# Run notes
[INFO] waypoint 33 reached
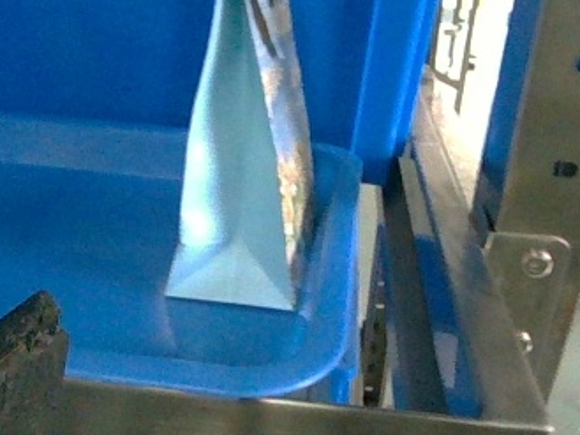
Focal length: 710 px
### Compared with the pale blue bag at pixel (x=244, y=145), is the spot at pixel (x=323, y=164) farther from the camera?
Yes

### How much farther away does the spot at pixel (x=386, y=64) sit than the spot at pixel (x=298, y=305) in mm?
118 mm

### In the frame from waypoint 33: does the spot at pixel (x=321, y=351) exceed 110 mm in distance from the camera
Yes

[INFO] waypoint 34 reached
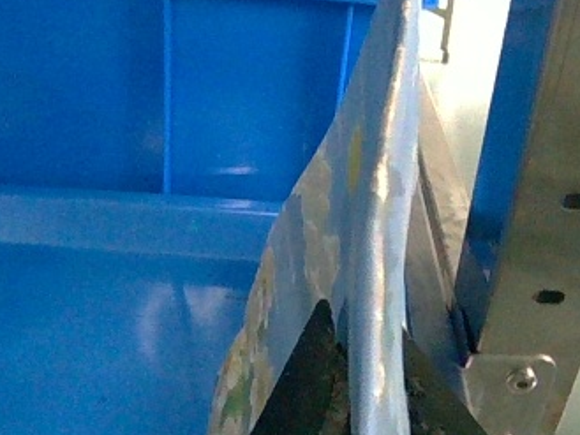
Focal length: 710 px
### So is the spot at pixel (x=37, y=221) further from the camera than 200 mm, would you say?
Yes

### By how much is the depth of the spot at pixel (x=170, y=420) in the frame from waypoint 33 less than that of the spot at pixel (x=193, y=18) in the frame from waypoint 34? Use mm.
143 mm

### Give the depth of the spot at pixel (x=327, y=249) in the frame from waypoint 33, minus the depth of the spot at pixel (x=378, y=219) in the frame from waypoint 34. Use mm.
224 mm

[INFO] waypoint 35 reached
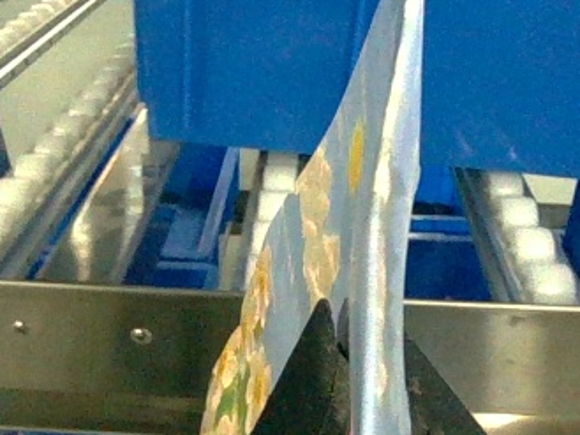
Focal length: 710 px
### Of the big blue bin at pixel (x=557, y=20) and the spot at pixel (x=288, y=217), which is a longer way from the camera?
The big blue bin at pixel (x=557, y=20)

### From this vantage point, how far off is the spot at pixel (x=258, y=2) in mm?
412 mm

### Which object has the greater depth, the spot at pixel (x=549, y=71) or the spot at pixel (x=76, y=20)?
The spot at pixel (x=76, y=20)

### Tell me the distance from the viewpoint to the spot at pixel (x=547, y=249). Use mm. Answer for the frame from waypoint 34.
275 mm

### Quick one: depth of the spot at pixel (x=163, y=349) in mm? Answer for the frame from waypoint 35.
347 mm

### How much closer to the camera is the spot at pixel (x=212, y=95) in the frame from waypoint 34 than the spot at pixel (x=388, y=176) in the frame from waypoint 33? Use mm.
76 mm

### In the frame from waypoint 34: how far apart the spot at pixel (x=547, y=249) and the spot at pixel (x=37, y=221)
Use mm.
297 mm

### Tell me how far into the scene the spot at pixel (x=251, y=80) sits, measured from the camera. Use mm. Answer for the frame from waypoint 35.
440 mm

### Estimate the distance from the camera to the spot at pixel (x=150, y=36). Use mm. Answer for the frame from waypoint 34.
381 mm

